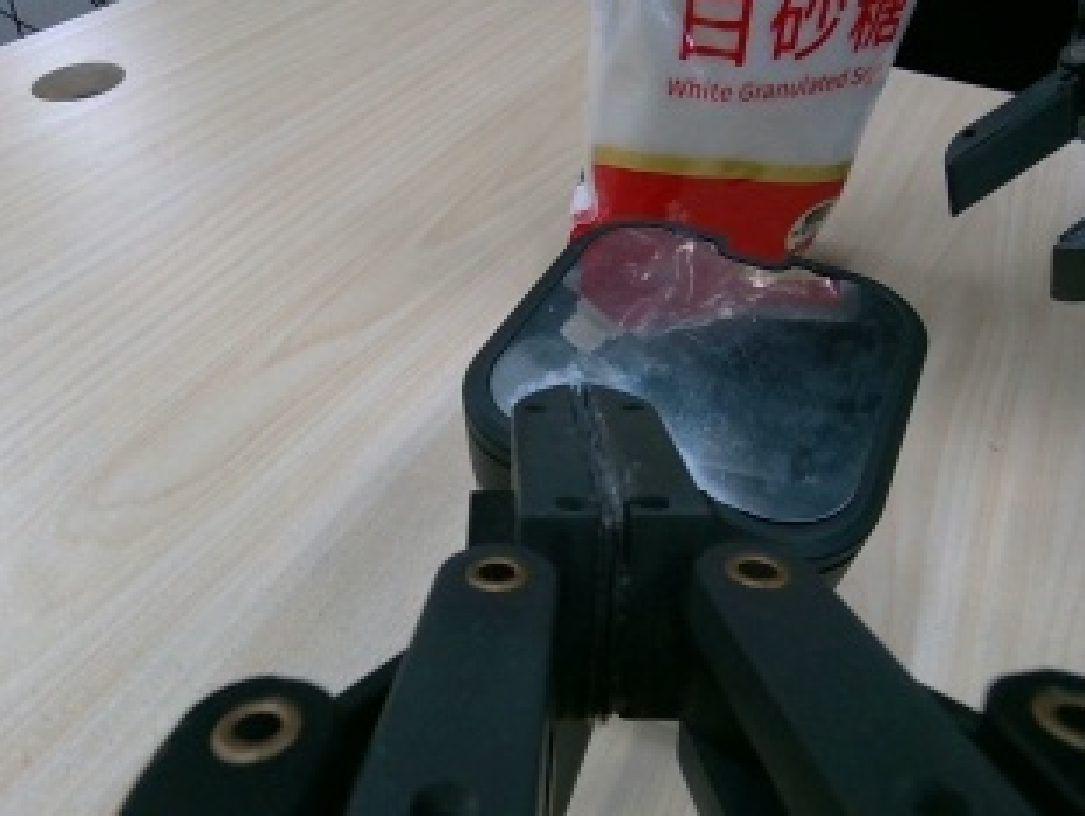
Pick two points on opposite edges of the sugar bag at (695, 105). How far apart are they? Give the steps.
Actual span: about 8.5 cm
Edge pixels: (590, 97), (866, 120)
Span in pixels = sqrt((866 - 590)^2 + (120 - 97)^2) = 277 px
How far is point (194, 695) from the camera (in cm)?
18.7
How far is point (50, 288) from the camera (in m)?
0.294
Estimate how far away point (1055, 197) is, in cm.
33.3
